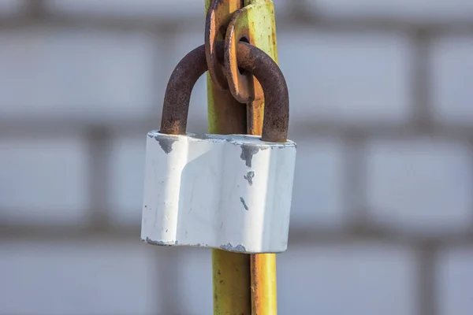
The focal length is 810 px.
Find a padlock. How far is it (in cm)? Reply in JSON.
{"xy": [220, 169], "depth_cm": 35.0}
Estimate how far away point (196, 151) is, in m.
0.350
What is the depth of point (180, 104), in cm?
35.4
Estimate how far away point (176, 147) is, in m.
0.347
